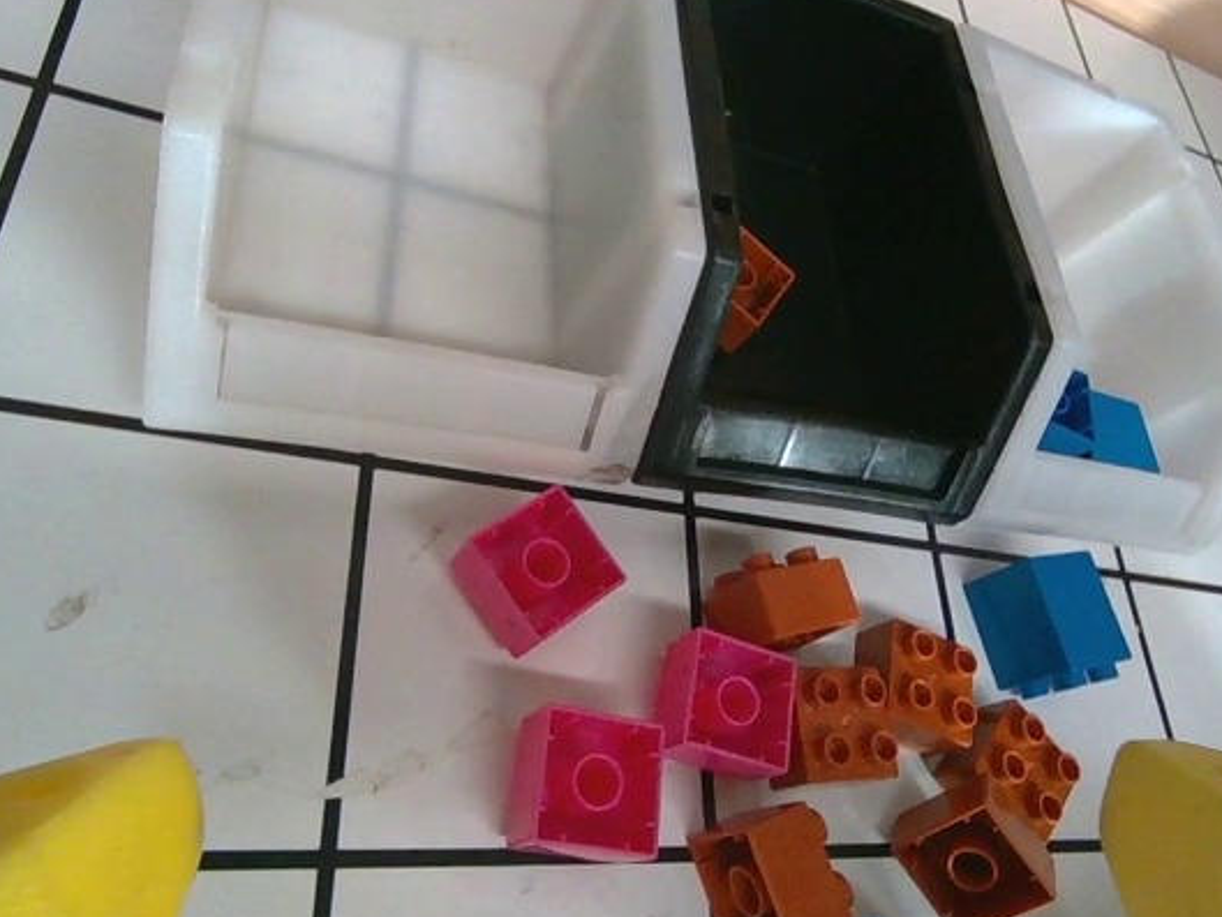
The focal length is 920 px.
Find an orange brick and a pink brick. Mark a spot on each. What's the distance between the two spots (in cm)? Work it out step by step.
Orange brick: at (842, 742), depth: about 25.0 cm
Pink brick: at (534, 569), depth: about 23.8 cm
Offset in the image plane: about 9.6 cm
Depth offset = 25.0 - 23.8 = 1.2 cm
Total distance = sqrt(offset in the image plane^2 + depth offset^2) = sqrt(9.6^2 + 1.2^2) = 9.7 cm
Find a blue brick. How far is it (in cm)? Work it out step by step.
Position in the image: (1042, 610)
Edges: (1026, 560), (1069, 687)
Span in the image = sqrt((1069 - 1026)^2 + (687 - 560)^2) = 134 px
Real span: about 4.3 cm
Distance from the camera = focal length * real span / span in the image = 920 * 4.3 / 134 = 29.5 cm
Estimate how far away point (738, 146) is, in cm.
36.8
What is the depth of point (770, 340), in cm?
33.2
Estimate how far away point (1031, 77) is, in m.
0.35
